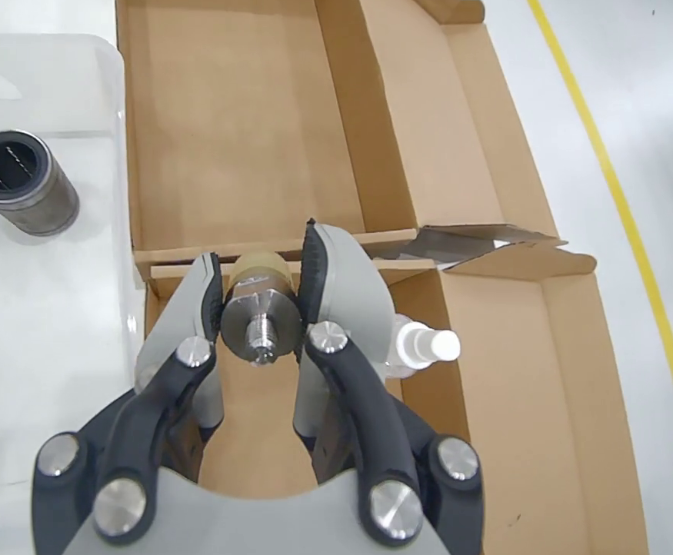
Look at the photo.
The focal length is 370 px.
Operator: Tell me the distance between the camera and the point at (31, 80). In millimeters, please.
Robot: 208 mm
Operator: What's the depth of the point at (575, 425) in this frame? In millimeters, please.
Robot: 422 mm
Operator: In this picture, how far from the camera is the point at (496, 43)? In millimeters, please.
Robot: 1551 mm
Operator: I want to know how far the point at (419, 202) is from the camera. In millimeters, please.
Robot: 308 mm
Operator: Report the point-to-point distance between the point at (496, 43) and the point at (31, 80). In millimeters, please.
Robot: 1811 mm
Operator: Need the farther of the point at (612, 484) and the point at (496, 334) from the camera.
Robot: the point at (612, 484)
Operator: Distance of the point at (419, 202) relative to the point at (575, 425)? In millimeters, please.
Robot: 306 mm
